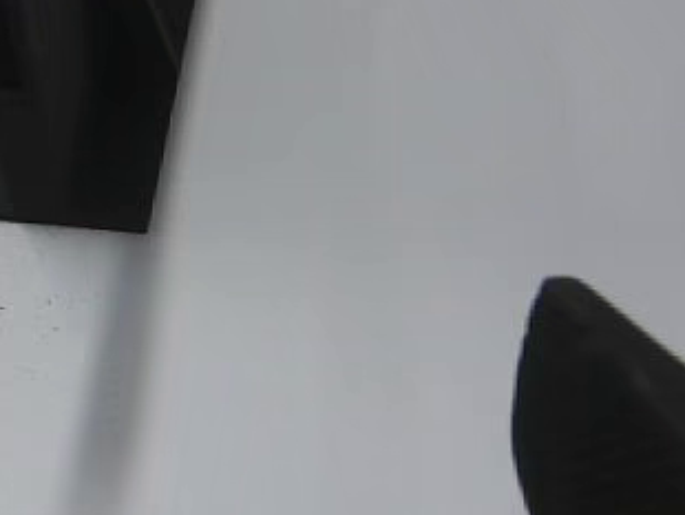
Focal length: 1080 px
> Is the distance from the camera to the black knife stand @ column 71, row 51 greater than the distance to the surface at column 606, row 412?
Yes.
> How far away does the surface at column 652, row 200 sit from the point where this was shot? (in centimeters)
41.7 centimetres.
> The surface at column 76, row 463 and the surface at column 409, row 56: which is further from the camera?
The surface at column 409, row 56.
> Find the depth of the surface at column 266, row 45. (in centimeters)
44.5 centimetres.
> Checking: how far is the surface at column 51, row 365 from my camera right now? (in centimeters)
35.9 centimetres.
